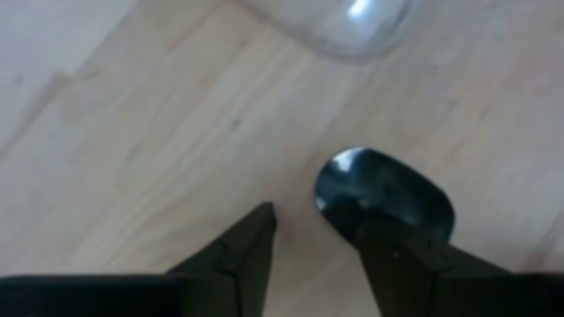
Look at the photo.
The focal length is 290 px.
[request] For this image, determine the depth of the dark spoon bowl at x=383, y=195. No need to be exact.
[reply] Depth: 9 centimetres.
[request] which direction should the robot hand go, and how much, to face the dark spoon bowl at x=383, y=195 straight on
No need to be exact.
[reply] Jog 2 centimetres to the right and 1 centimetre up.
